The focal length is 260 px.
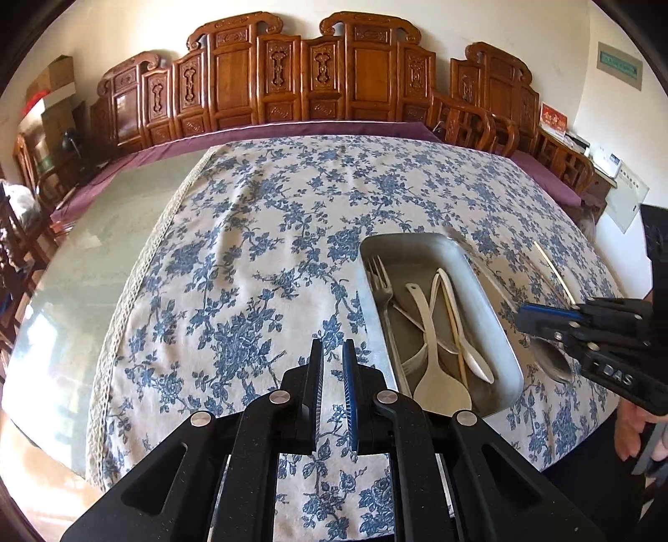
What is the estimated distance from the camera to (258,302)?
282 millimetres

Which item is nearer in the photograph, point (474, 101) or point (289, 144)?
point (289, 144)

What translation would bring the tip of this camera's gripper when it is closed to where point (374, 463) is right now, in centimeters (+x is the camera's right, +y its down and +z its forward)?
(3.6, 12.1, 5.0)

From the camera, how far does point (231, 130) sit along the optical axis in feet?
3.442

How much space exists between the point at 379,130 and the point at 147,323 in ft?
3.816

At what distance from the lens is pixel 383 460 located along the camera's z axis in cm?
18.2

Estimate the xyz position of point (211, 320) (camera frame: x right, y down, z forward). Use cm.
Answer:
(-13.8, 4.2, 26.4)

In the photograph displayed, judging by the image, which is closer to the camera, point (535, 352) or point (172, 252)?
point (535, 352)

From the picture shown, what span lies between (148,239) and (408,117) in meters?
1.327

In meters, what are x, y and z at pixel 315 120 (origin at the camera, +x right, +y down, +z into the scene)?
(-0.090, -0.826, 1.110)

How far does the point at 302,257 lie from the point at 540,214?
0.575 meters

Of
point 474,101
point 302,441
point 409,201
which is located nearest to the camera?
point 302,441

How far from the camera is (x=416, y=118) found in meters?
1.124

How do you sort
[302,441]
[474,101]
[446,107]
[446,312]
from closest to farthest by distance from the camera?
[302,441] < [446,312] < [446,107] < [474,101]

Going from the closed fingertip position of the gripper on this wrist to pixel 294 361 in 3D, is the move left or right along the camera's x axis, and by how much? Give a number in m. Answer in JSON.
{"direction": "left", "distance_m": 0.038}

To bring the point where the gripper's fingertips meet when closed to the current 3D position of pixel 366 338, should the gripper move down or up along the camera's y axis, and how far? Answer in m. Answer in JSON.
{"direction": "down", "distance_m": 0.022}

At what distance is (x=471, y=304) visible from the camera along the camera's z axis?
25.7 centimetres

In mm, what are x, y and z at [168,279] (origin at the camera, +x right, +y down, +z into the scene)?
(-226, -6, 301)

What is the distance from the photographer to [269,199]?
41.1 cm

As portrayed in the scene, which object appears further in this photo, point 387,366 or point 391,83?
point 391,83

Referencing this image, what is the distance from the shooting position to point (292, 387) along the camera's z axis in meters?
0.088

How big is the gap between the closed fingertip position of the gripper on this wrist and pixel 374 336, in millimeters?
115

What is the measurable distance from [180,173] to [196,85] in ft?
3.095

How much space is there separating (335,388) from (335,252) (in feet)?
0.586

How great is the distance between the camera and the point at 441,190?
1.526ft

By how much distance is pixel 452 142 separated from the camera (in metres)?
0.947

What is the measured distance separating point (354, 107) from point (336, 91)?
12.7 centimetres
